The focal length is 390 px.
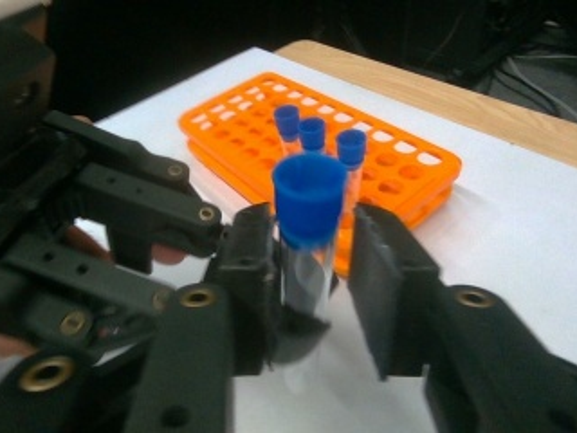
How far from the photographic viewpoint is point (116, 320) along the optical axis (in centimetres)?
10.2

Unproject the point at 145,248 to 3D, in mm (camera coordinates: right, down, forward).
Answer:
(-57, 13, 154)

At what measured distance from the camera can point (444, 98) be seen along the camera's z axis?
0.476m

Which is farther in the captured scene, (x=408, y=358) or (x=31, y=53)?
(x=31, y=53)

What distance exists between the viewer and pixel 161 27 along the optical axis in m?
1.017

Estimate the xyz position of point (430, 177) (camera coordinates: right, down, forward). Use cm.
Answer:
(10.0, -2.8, 28.3)

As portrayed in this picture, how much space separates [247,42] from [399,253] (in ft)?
4.694

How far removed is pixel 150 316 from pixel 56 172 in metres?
0.058

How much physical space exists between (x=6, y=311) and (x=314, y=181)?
0.269ft

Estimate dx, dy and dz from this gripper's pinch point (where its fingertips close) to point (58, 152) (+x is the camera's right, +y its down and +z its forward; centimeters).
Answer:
(-7.9, -2.7, 1.2)

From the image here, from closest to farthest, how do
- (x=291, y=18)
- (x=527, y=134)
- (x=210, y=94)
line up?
(x=527, y=134) < (x=210, y=94) < (x=291, y=18)

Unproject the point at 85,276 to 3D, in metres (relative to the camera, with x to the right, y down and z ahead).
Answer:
(-0.054, 0.016, 0.103)

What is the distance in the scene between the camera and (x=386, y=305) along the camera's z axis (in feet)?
0.252

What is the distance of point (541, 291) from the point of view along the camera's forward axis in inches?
10.43

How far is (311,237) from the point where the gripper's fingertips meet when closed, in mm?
25

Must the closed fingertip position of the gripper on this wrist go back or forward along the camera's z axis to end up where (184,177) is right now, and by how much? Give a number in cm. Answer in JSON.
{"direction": "forward", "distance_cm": 2.5}

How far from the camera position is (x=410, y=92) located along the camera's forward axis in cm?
49.1

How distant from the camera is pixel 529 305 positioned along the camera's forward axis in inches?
10.18

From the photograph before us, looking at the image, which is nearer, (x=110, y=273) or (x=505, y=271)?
(x=110, y=273)

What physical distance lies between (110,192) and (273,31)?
4.912 ft

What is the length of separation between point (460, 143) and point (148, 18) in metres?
0.898

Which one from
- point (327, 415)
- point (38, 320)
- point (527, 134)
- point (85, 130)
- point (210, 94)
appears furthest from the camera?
point (210, 94)

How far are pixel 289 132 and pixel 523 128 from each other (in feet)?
1.000

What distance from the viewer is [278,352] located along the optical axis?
10.7 cm

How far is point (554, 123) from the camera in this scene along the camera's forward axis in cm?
41.8

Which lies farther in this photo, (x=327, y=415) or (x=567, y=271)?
(x=567, y=271)

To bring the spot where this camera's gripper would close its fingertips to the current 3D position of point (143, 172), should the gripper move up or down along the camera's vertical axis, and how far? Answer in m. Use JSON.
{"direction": "up", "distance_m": 0.022}
